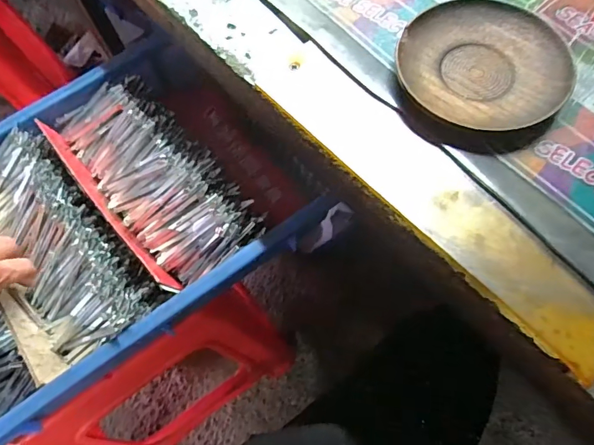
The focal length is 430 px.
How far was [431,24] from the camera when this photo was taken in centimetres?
33.4

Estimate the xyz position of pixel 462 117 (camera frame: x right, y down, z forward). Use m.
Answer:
(0.110, -0.069, 0.299)

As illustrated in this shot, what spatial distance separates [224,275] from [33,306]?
0.191 meters

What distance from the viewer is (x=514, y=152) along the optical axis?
29.8cm

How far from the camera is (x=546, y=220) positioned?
0.277 meters

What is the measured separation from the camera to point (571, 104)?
31.5 cm

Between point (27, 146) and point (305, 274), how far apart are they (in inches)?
22.84

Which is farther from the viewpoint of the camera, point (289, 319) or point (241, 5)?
point (289, 319)

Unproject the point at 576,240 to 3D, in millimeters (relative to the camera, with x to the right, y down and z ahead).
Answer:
(167, 12, 268)

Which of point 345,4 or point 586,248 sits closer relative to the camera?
point 586,248

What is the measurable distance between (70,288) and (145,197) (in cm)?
11.0

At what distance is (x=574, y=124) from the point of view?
30.6 centimetres

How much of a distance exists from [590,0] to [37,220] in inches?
19.68

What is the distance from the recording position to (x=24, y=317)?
37.2 cm

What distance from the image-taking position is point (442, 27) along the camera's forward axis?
33.5 centimetres

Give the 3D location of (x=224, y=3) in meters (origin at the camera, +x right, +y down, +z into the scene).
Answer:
(-0.063, -0.184, 0.371)

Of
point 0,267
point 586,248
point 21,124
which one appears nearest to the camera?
point 586,248

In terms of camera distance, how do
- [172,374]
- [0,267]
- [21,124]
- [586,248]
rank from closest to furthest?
[586,248] < [0,267] < [21,124] < [172,374]

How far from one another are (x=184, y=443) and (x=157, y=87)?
665mm

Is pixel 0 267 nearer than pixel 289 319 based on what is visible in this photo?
Yes

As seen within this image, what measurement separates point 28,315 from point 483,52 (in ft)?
1.438

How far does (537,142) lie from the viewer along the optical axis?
0.995 ft

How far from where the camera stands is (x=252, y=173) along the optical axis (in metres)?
0.497
